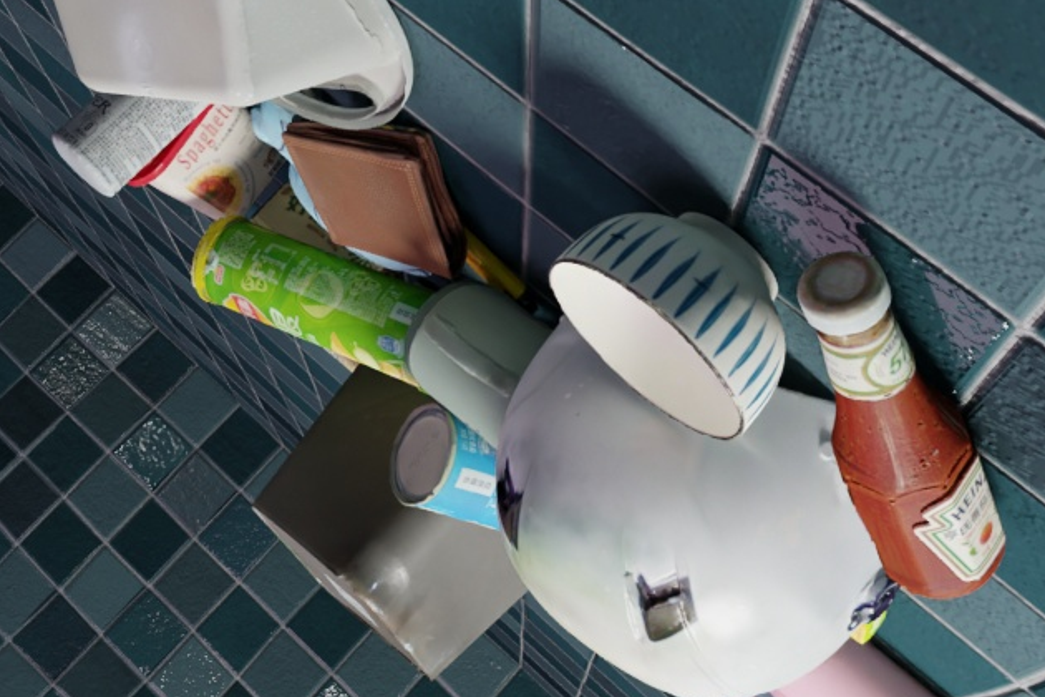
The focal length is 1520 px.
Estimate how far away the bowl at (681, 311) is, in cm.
71.4
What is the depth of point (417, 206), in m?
1.01
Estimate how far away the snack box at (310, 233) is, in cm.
129.9
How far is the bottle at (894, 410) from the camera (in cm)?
65.5
